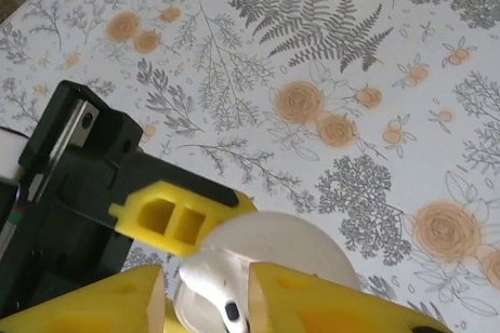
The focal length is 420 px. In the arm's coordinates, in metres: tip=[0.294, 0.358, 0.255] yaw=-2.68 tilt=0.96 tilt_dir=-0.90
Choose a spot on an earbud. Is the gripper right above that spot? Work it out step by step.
Earbud: pixel (214, 279)
Spot straight below the gripper: (224, 291)
Gap right in the picture ≈ -0.003 m
Gap up in the picture ≈ 0.003 m
Picture right, in the arm's axes = (cos(yaw), sin(yaw)) = (cos(-2.68), sin(-2.68)) = (-0.895, -0.445)
Picture up, in the arm's axes = (-sin(yaw), cos(yaw)) = (0.445, -0.895)
Move = gap right * picture right + gap up * picture up = -0.003 * (-0.895, -0.445) + 0.003 * (0.445, -0.895) = (0.004, -0.001) m
Target = tip + move = (0.294, 0.358) + (0.004, -0.001) = (0.298, 0.357) m
Length of the move = sqrt(0.004^2 + (-0.001)^2) = 0.004 m
Lined up (within 0.02 m)? 0.004 < 0.02, so yes
